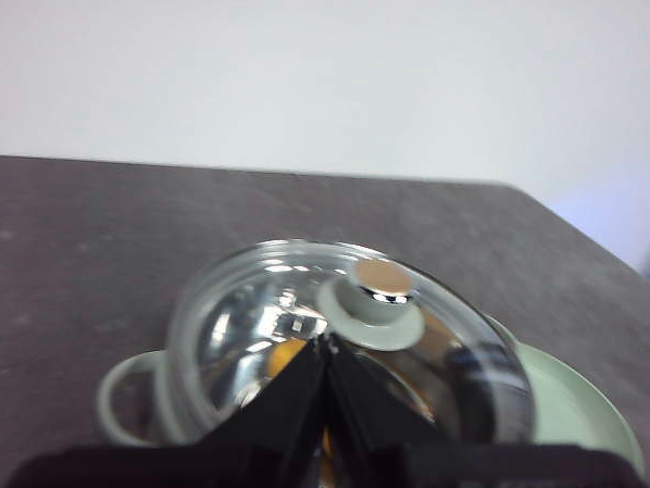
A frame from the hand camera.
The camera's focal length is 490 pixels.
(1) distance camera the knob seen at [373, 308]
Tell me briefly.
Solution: In camera coordinates, the knob seen at [373, 308] has a depth of 28.6 centimetres.
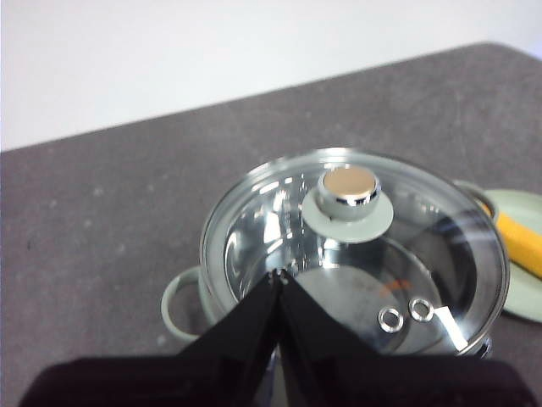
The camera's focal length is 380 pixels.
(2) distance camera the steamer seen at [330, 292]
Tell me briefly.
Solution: In camera coordinates, the steamer seen at [330, 292] has a depth of 37.5 centimetres.
